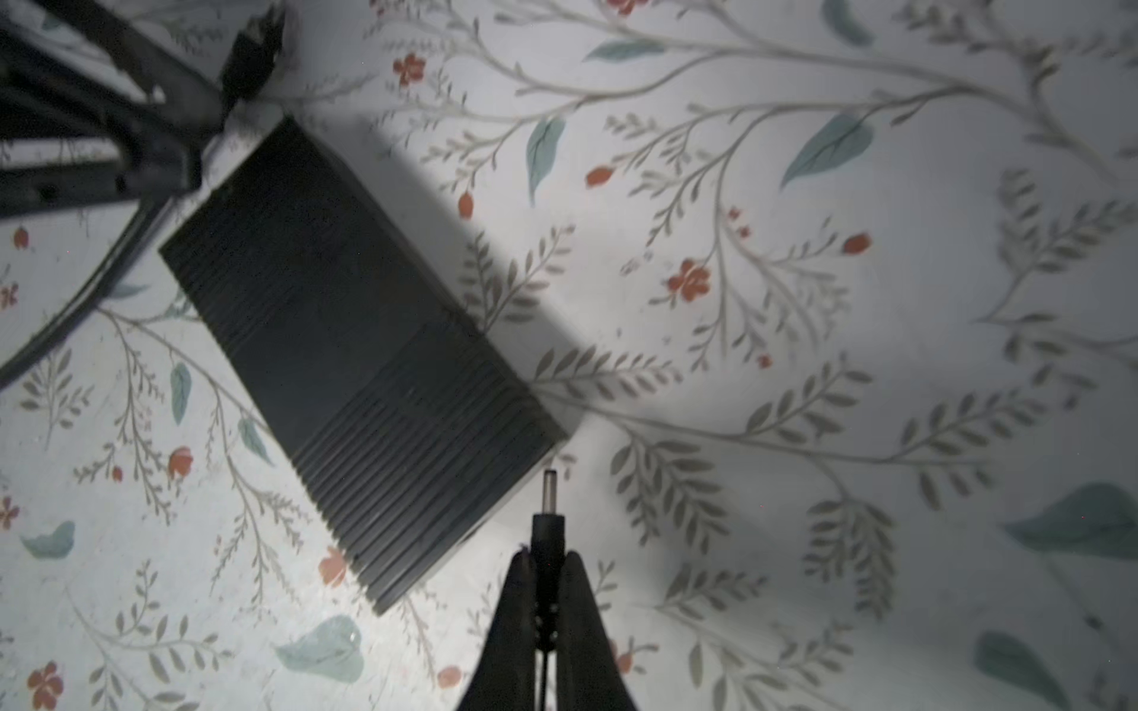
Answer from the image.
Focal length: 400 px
Teleop here, how wide is the switch so I can set the jaws? Round it. Don't use digits.

Seven centimetres

Any idea how far the plug at (547, 526) is from the switch at (344, 344)? Round it. Don't use digits.

Eight centimetres

Which has the larger distance to the camera, the plug or the switch?

The switch

